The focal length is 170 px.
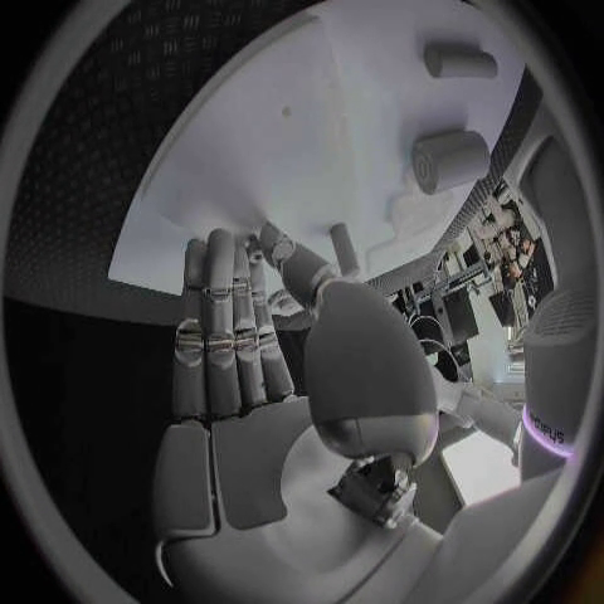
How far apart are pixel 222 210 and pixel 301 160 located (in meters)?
0.052

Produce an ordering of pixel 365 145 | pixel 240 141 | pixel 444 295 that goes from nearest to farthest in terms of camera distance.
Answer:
1. pixel 240 141
2. pixel 365 145
3. pixel 444 295

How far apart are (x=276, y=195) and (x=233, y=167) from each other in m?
0.031

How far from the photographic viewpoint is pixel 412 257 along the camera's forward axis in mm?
309

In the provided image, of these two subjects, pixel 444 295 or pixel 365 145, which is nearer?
pixel 365 145

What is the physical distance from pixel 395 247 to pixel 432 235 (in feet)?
0.258

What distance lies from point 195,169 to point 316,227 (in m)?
0.095

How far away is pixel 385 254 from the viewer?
0.255m

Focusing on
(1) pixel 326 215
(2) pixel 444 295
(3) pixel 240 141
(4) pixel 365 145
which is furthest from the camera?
(2) pixel 444 295

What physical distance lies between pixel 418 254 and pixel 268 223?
13.36 inches

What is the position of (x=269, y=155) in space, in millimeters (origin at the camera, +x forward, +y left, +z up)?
(72, 14, 58)

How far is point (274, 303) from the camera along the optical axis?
27.7 cm

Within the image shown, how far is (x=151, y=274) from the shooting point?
5.25 inches

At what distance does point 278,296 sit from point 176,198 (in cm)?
20.2

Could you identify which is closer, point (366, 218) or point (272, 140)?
point (272, 140)

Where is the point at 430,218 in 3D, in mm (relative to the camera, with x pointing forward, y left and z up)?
(171, -175, 87)

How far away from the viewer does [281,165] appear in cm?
7.9

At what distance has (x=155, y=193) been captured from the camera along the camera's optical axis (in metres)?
0.062

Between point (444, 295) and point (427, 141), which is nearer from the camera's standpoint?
point (427, 141)

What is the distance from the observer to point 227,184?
7.8cm

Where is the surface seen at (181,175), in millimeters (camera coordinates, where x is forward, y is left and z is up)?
(62, 57, 49)

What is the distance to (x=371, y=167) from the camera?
4.08 inches

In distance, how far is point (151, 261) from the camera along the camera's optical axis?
119 millimetres
